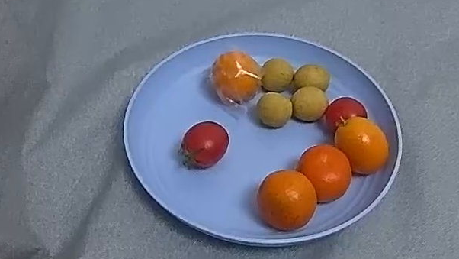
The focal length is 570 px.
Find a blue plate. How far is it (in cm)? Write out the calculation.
Position in the image: (215, 201)
Endpoints: (123, 139), (402, 139)
Span in the image = 402 - 123 = 279 px
Real span ≈ 19.5 cm
Depth = focal length * real span / span in the image = 570 * 19.5 / 279 = 39.8 cm
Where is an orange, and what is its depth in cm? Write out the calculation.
Position in the image: (321, 163)
Endpoints: (311, 147), (343, 194)
Span in the image = sqrt((343 - 311)^2 + (194 - 147)^2) = 57 px
Real span ≈ 3.7 cm
Depth = focal length * real span / span in the image = 570 * 3.7 / 57 = 37.0 cm
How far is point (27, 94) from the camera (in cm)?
41.1
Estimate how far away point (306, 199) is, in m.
0.340
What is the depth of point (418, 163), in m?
0.385
